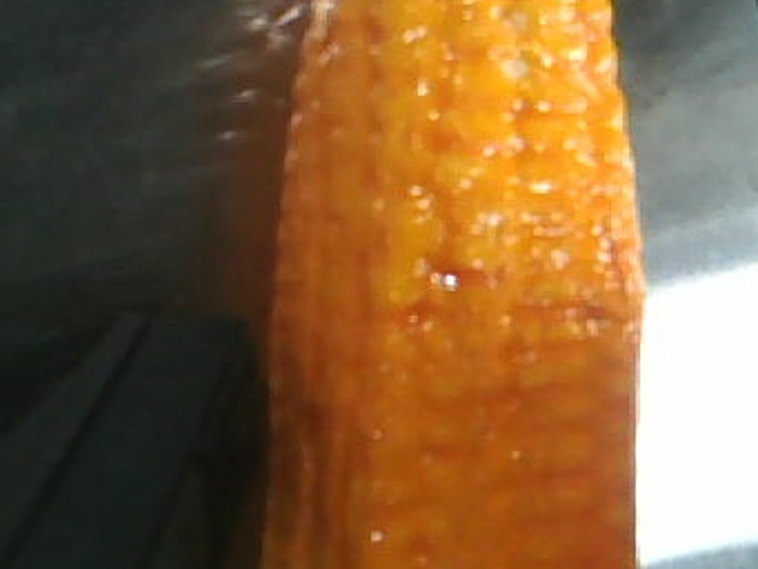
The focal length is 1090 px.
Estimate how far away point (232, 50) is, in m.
0.138
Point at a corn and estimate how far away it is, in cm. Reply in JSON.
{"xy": [452, 563], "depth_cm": 10.5}
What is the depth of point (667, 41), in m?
0.169
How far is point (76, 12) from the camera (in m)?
0.130
